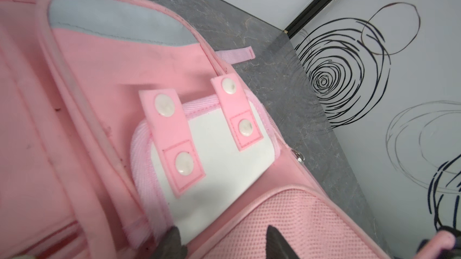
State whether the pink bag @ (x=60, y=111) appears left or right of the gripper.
Left.
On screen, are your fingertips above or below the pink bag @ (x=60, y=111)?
Below.
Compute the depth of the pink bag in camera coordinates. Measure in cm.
10 cm.
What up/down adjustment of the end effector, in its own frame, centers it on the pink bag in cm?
5 cm up.
